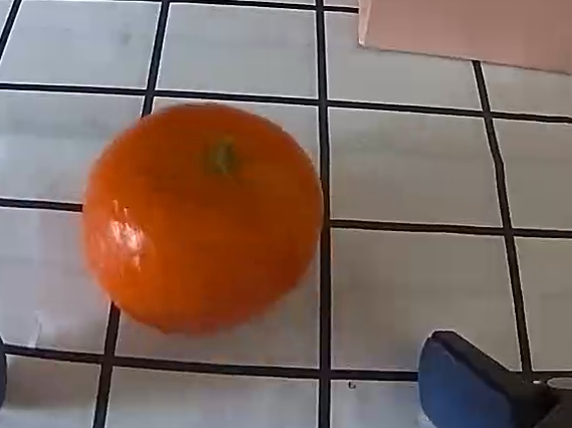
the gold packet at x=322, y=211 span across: Gold packet not visible.
the larger tangerine at x=202, y=215 width (real): 5 cm.
